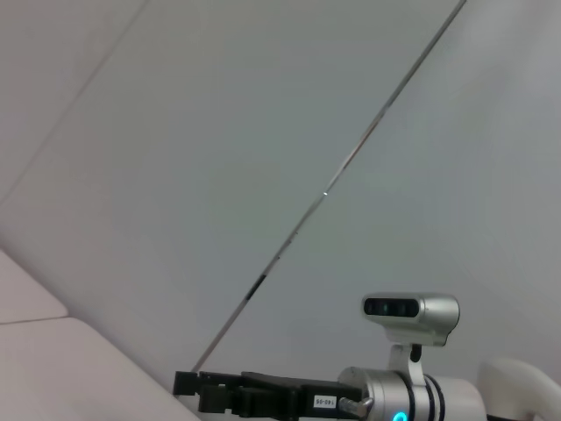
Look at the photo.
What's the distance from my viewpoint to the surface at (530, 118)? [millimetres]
About 679 mm.
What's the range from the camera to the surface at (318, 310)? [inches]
About 26.9 in.
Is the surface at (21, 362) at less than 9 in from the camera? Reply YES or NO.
NO.
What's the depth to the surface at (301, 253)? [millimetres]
About 695 mm.
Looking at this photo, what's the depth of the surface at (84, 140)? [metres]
About 0.761 m.
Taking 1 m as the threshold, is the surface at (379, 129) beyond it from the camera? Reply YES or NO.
NO.
